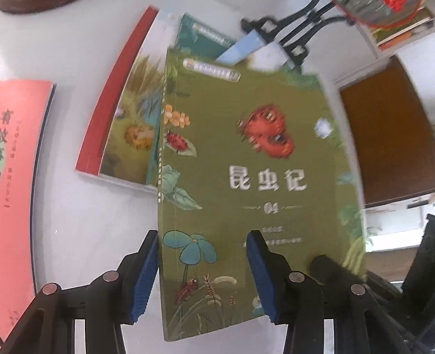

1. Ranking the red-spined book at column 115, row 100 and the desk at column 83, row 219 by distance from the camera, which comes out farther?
The red-spined book.
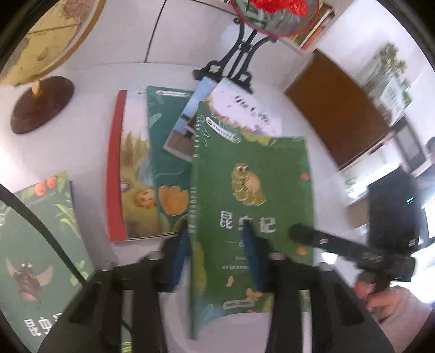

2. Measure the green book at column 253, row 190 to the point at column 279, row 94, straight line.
~49.3 cm.
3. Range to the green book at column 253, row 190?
~17.2 cm.
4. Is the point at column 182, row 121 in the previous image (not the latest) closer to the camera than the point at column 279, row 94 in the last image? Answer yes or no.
Yes.
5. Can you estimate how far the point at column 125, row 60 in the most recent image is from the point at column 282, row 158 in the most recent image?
~36.7 cm.
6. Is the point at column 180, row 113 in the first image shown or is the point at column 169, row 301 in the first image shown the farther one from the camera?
The point at column 180, row 113 in the first image shown.
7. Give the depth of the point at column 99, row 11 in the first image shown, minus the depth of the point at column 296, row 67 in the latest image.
-28.6 cm.
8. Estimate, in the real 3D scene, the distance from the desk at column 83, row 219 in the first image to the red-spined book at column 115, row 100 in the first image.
~9.3 cm.
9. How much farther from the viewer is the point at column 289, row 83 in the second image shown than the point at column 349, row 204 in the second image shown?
~15.7 cm.
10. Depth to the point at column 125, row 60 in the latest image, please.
~24.8 cm.
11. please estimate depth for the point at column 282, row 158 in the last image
~19.1 cm.
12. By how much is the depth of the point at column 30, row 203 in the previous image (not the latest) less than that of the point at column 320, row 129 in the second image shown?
36.3 cm.
